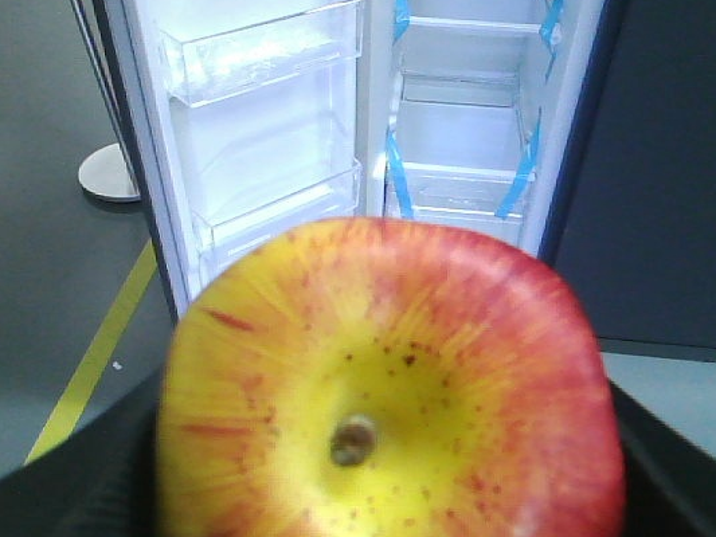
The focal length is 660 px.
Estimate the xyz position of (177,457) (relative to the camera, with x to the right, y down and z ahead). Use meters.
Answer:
(-0.023, 0.024, 0.088)

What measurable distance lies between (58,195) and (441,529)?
1.96 meters

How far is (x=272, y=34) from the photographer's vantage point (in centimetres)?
83.8

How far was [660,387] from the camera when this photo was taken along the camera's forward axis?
137.2cm

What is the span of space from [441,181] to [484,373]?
128.3 centimetres

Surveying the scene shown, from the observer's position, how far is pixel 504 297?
92mm

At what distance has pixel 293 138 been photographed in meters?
1.05

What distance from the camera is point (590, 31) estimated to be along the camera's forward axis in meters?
1.06

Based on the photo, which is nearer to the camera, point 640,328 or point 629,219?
point 629,219

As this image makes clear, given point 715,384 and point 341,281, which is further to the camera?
point 715,384

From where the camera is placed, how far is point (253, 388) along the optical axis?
8.8 centimetres

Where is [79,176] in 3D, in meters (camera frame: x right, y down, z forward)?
(-0.762, -0.254, 1.853)

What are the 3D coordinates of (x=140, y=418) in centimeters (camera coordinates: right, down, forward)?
(-3.0, 2.1, 9.4)

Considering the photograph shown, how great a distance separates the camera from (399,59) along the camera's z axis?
1.51 m

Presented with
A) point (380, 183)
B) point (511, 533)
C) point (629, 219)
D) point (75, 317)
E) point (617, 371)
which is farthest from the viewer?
point (75, 317)

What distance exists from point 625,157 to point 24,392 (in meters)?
1.23

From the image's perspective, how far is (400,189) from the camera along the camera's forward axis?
1343 mm

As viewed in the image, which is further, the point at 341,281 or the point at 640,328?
the point at 640,328

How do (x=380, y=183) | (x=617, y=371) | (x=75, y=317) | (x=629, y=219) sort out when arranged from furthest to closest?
(x=75, y=317), (x=617, y=371), (x=380, y=183), (x=629, y=219)

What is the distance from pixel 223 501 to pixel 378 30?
3.612ft

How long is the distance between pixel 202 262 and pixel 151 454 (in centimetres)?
100.6

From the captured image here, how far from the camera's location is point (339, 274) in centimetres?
9.3

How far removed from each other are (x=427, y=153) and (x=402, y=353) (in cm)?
149.4
